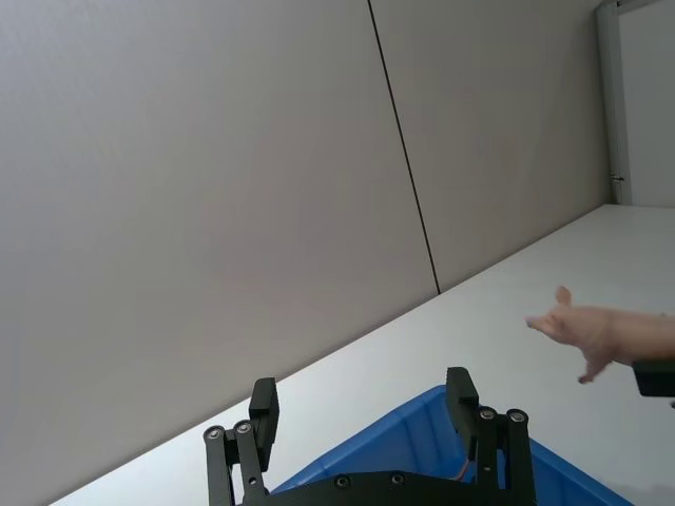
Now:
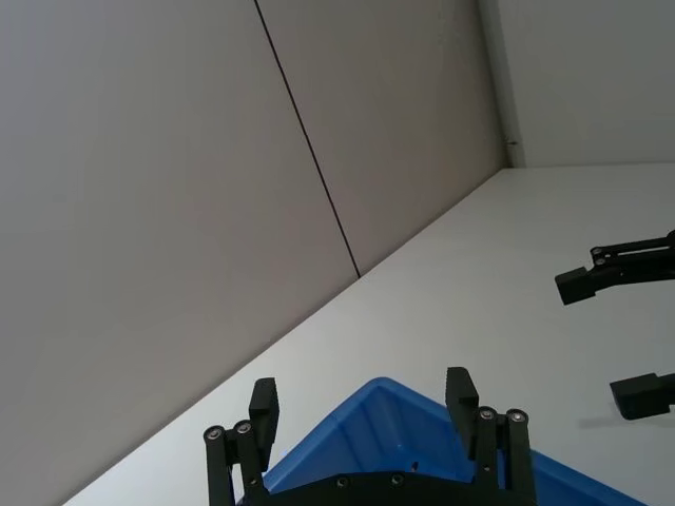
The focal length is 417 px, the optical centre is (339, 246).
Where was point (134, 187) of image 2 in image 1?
[252, 187]
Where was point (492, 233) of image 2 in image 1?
[582, 268]
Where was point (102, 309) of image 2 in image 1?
[214, 287]
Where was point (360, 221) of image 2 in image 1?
[446, 240]
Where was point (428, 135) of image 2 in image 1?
[527, 163]
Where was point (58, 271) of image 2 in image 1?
[186, 250]
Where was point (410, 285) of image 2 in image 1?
[489, 308]
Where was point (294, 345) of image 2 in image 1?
[369, 347]
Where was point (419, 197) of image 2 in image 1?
[509, 224]
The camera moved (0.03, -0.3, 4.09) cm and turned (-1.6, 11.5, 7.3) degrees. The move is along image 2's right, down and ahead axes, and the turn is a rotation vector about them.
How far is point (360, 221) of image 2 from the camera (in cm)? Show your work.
Same point in image 1: (446, 240)
Lens distortion: small
Corrected for the turn = (446, 240) rotated by (1.6, -11.5, -7.3) degrees = (358, 221)
Parallax in x = 358 - 360 = -2 px, too small to triangulate
Depth ≈ 61.6 cm
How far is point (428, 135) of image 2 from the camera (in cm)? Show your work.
Same point in image 1: (527, 163)
Lens distortion: small
Corrected for the turn = (527, 163) rotated by (1.6, -11.5, -7.3) degrees = (423, 140)
Parallax in x = 423 - 428 = -5 px, too small to triangulate
Depth ≈ 68.9 cm
